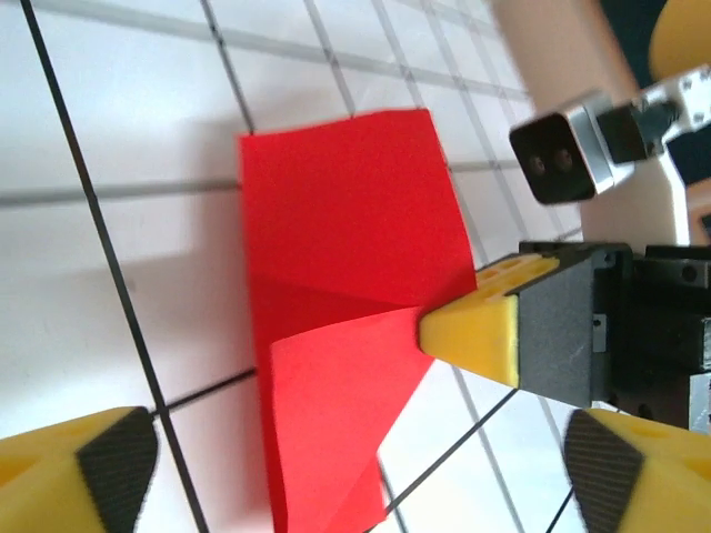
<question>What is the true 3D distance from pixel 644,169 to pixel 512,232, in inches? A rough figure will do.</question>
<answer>11 in</answer>
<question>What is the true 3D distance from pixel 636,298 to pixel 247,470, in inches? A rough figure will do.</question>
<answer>7 in</answer>
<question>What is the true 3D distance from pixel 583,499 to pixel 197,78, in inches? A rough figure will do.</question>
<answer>10 in</answer>
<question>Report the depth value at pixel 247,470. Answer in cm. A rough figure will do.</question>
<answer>20 cm</answer>
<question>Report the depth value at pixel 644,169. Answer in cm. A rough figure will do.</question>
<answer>18 cm</answer>
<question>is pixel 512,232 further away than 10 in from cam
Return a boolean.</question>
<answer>true</answer>
